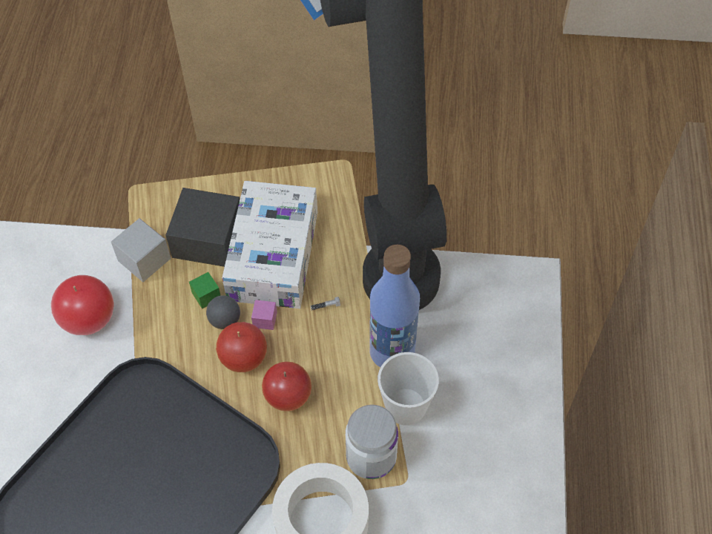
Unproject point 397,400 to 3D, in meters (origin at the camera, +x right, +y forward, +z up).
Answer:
(0.053, 1.324, -0.170)

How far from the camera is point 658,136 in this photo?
8.051 feet

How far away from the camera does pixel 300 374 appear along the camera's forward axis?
1.289 metres

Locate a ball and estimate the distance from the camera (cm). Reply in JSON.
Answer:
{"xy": [222, 311], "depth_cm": 135.0}

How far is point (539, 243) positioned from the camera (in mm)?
2295

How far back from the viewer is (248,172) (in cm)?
152.4

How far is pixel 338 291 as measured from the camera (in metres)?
1.415

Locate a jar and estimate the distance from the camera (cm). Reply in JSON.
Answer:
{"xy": [371, 441], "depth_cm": 119.8}

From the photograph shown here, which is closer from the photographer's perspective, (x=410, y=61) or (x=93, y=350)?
(x=410, y=61)

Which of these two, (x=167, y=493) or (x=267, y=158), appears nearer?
(x=167, y=493)

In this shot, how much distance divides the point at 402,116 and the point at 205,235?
36.7 centimetres

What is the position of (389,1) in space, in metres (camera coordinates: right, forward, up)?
(0.035, 1.068, 0.273)

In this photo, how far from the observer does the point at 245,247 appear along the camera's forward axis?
1.381 meters

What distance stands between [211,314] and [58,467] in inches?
10.54

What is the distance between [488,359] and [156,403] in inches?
17.05

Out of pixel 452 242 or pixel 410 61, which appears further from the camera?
pixel 452 242

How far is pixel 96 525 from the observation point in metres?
1.240

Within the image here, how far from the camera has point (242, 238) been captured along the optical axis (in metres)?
1.389

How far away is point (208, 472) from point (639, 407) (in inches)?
21.82
